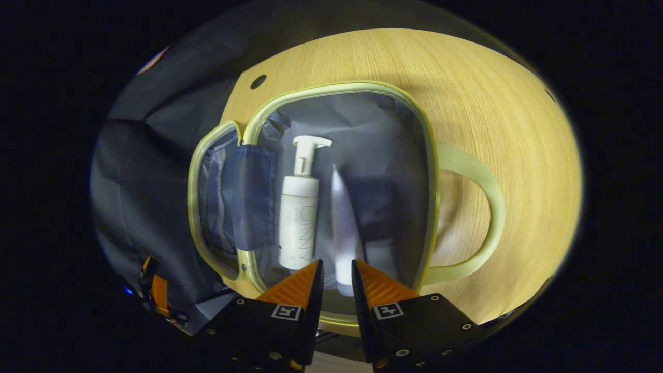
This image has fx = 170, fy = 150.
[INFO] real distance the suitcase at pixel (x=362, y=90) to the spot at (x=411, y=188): 130 millimetres
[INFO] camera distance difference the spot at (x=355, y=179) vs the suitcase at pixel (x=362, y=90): 48 millimetres
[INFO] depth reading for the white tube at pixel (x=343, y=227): 168 millimetres
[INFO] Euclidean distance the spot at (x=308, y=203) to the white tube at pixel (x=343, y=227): 50 millimetres
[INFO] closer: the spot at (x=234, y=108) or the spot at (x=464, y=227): the spot at (x=464, y=227)
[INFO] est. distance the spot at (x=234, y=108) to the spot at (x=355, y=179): 384 millimetres
